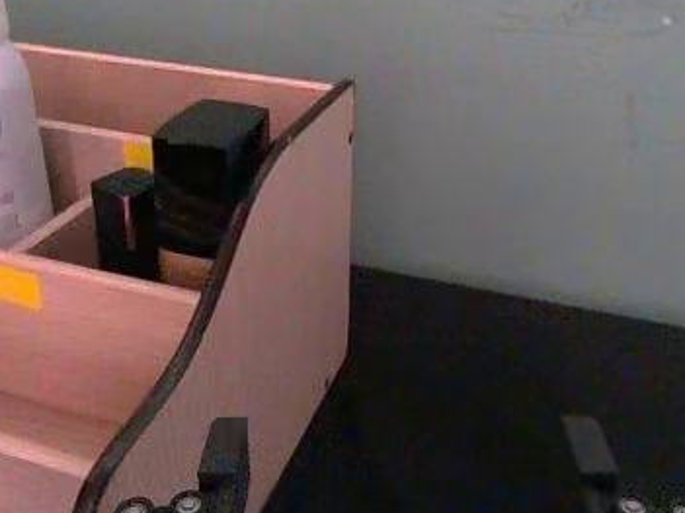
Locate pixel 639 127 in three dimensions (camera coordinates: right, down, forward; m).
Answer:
(0.147, -0.064, 0.371)

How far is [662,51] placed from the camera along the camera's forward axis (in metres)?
0.350

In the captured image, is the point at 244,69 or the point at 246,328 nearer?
the point at 246,328

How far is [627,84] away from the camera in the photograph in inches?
14.27

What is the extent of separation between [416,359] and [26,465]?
0.684 ft

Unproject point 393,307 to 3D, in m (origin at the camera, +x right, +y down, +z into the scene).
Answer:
(0.027, 0.026, 0.411)

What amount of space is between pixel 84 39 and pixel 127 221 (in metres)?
0.239

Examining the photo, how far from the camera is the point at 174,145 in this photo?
9.12 inches

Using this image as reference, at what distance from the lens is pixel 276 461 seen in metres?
0.304

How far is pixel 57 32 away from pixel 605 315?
352 millimetres

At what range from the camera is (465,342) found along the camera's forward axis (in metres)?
0.383

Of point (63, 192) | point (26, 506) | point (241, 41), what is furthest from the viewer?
point (241, 41)

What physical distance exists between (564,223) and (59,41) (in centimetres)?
31.2

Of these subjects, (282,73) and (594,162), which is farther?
(282,73)

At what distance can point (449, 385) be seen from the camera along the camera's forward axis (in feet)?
1.166

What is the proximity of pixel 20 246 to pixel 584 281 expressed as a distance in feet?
0.956

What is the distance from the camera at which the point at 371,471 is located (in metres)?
0.312

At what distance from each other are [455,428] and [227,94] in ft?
0.563

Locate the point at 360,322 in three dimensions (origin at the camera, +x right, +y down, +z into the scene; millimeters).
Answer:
(9, 34, 399)

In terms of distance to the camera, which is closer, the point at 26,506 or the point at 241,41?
the point at 26,506

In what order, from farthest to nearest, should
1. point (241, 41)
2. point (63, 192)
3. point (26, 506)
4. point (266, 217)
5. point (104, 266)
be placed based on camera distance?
point (241, 41) > point (63, 192) > point (104, 266) > point (266, 217) > point (26, 506)

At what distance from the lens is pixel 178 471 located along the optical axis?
22.3cm

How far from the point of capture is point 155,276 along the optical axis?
271mm
